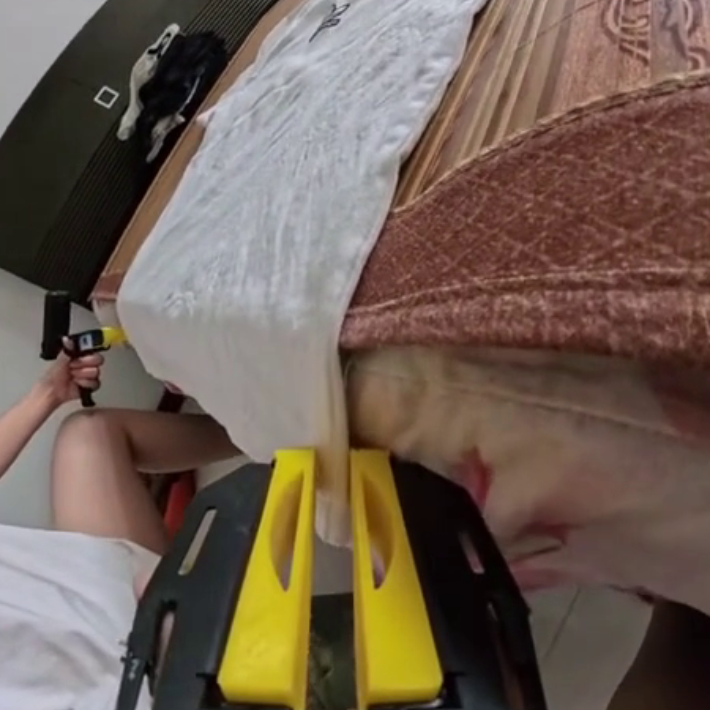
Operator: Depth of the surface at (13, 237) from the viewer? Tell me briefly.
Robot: The surface at (13, 237) appears at a camera distance of 48.7in.
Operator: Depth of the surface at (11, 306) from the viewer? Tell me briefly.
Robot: The surface at (11, 306) appears at a camera distance of 50.7in.
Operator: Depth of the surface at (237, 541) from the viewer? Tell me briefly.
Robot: The surface at (237, 541) appears at a camera distance of 3.1in.
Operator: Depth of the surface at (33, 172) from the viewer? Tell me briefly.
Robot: The surface at (33, 172) appears at a camera distance of 49.3in.
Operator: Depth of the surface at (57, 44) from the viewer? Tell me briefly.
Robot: The surface at (57, 44) appears at a camera distance of 49.3in.
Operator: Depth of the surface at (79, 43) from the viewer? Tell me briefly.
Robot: The surface at (79, 43) appears at a camera distance of 50.7in.
